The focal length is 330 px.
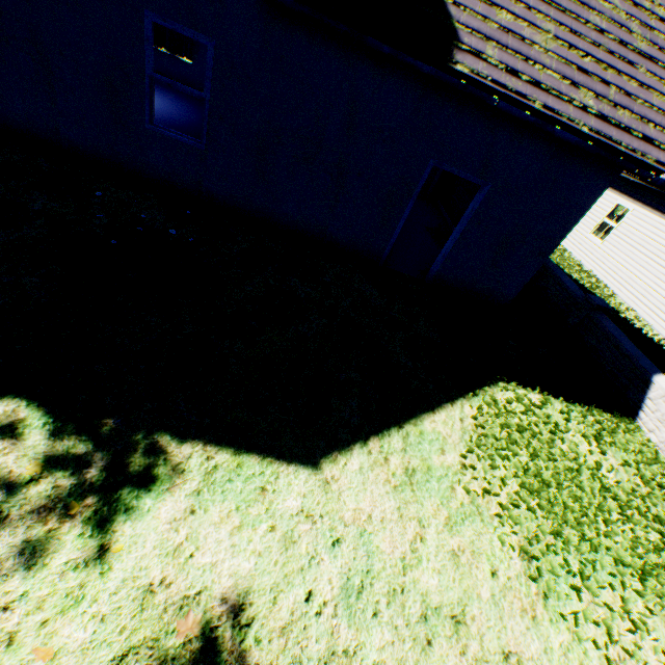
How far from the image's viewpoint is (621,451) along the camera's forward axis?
5324 millimetres

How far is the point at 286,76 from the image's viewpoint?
530 cm

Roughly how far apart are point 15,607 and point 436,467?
11.9 feet

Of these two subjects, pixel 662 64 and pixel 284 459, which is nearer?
pixel 284 459

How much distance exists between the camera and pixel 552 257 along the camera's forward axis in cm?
1327

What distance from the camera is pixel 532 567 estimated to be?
3.34 metres

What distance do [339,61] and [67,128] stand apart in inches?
195

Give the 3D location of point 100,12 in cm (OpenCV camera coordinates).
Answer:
(-346, -476, 496)

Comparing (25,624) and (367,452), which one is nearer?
(25,624)

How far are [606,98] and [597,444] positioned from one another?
5.69 meters

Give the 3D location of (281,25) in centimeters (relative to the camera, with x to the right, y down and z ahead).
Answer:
(-76, -455, 493)

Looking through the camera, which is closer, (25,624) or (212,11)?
(25,624)

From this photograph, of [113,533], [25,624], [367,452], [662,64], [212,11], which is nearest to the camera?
[25,624]

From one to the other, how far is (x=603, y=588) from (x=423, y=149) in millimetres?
6437

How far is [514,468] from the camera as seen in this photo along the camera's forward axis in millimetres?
4203

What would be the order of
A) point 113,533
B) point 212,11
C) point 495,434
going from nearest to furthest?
point 113,533, point 495,434, point 212,11

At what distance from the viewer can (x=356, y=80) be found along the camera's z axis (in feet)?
17.3

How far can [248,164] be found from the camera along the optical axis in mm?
6152

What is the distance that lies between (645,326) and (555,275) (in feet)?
15.9

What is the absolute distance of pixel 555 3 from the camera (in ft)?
18.5

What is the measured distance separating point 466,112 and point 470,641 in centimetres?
680

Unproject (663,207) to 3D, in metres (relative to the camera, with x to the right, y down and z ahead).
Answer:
(11.79, -4.46, 11.84)

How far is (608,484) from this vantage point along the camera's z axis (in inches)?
178
